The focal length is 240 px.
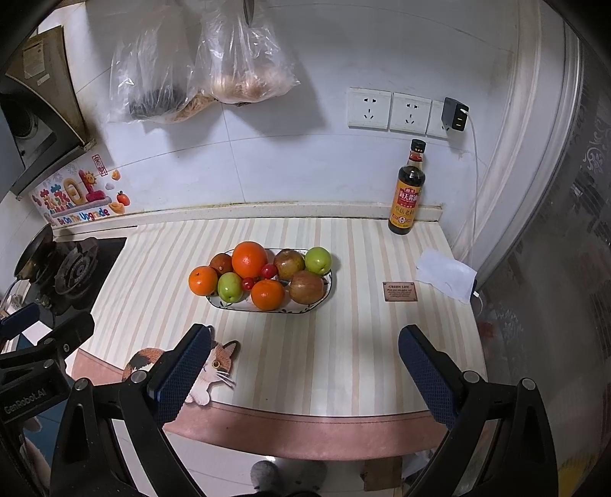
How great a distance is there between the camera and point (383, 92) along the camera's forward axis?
1.176 ft

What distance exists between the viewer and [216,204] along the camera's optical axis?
620 millimetres

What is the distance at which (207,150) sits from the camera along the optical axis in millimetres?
484

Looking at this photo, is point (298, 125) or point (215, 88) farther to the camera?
point (298, 125)

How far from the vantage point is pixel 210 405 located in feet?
1.10

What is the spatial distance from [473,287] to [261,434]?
1.738 feet

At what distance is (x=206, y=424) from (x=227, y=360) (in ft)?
0.44

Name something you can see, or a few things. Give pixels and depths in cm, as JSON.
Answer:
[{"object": "soy sauce bottle", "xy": [407, 199], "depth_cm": 48.7}, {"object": "wall sockets", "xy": [411, 113], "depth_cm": 38.4}, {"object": "small brown card", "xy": [400, 291], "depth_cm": 46.6}, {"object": "white patterned plate", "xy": [313, 302], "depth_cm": 42.8}]

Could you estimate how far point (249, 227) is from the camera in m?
0.61

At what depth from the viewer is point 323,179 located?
547 mm

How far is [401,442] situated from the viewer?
0.916 feet

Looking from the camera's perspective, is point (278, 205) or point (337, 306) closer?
point (337, 306)

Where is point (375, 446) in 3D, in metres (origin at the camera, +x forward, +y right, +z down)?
(0.281, 0.114, 0.302)

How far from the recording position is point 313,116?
421 mm

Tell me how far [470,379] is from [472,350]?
432 millimetres

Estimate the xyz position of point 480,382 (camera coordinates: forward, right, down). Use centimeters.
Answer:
(6.0, 6.5, 4.5)

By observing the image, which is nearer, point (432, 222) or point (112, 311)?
point (112, 311)

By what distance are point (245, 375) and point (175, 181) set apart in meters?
0.52
